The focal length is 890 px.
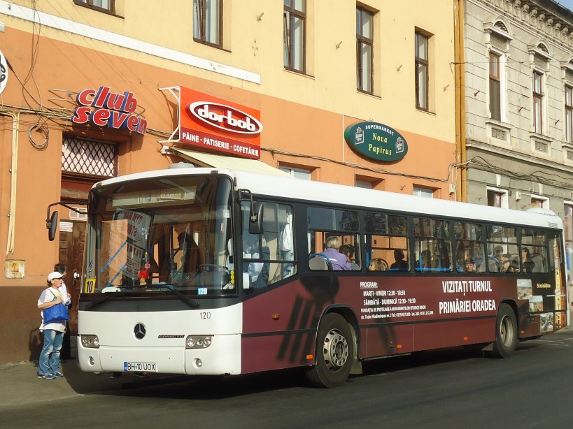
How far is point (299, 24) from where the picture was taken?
21.2 meters

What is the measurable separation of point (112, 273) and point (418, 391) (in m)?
4.17

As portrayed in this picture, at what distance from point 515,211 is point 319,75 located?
6276mm

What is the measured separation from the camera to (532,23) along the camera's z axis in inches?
1226

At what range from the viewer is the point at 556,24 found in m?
32.6

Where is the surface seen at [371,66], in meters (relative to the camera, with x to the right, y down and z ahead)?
(2.25, -3.93, 23.60)

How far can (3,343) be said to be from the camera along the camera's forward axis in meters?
13.8

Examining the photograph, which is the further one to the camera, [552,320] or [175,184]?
[552,320]

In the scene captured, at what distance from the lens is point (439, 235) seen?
14.9 metres

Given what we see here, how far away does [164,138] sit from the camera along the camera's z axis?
16.9 metres

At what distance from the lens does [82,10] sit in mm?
15503

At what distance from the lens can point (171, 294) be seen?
34.6 ft

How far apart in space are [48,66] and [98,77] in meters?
1.09

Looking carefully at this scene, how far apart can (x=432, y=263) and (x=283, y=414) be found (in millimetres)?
5672

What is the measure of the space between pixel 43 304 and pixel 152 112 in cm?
498

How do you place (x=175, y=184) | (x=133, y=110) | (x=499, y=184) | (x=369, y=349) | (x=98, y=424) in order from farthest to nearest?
1. (x=499, y=184)
2. (x=133, y=110)
3. (x=369, y=349)
4. (x=175, y=184)
5. (x=98, y=424)

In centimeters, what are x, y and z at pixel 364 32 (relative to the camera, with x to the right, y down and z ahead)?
(207, -482, 2348)

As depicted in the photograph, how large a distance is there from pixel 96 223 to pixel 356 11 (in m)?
13.3

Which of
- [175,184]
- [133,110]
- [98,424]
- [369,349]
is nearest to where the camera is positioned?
[98,424]

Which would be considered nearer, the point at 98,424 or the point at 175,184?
the point at 98,424

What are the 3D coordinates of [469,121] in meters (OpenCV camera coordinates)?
(5.57, -2.84, 27.05)

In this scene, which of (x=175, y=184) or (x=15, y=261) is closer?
(x=175, y=184)

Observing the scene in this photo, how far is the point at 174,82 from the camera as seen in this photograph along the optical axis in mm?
17175
